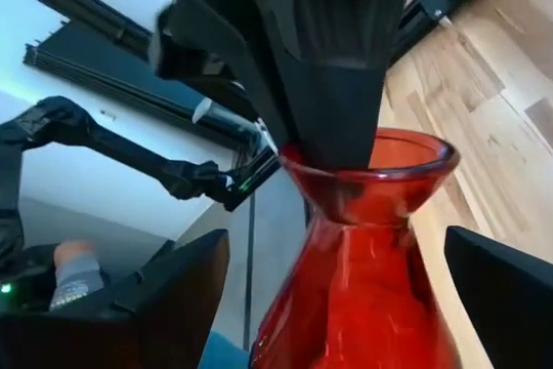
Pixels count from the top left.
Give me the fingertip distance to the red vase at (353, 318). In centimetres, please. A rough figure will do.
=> 3 cm
